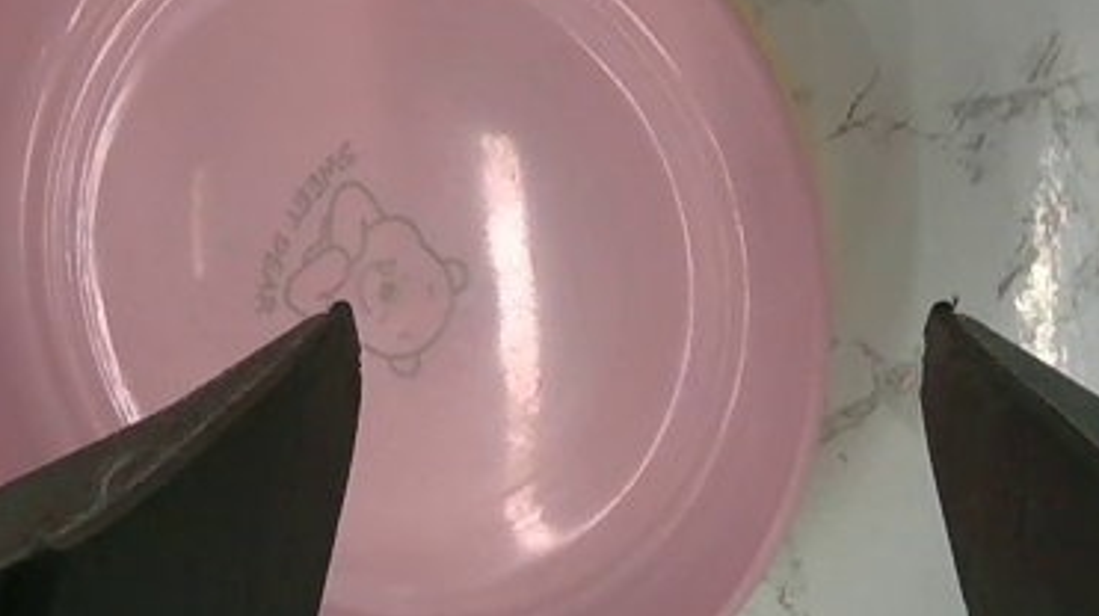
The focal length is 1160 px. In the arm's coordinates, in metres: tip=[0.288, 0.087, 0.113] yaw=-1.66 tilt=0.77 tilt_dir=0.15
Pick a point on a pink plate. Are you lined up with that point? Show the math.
Pink plate: at (339, 42)
Going straight down, the gripper lands at: (742, 224)
Gap right in the image ≈ -0.087 m
Gap up in the image ≈ 0.037 m
Image right, in the arm's axes = (cos(yaw), sin(yaw)) = (cos(-1.66), sin(-1.66)) = (-0.089, -0.996)
Image up, in the arm's axes = (-sin(yaw), cos(yaw)) = (0.996, -0.089)
Move = gap right × image right + gap up × image up = -0.087 × (-0.089, -0.996) + 0.037 × (0.996, -0.089) = (0.045, 0.083) m
Goal = tip + move = (0.288, 0.087) + (0.045, 0.083) = (0.333, 0.170) m
Distance to move = √(0.045² + 0.083²) = 0.094 m
Lined up (within 0.02 m)? 0.094 ≥ 0.02, so no
